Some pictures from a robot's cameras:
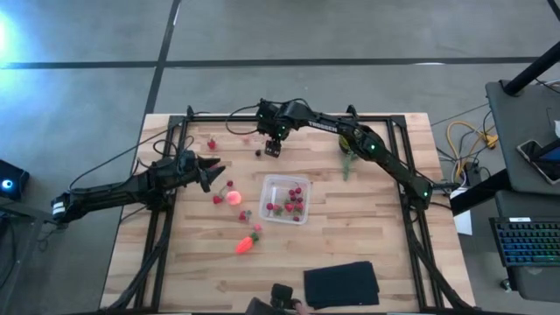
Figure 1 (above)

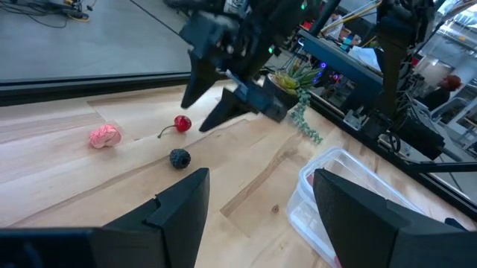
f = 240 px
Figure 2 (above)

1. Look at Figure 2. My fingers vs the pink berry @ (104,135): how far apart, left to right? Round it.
6 inches to the left.
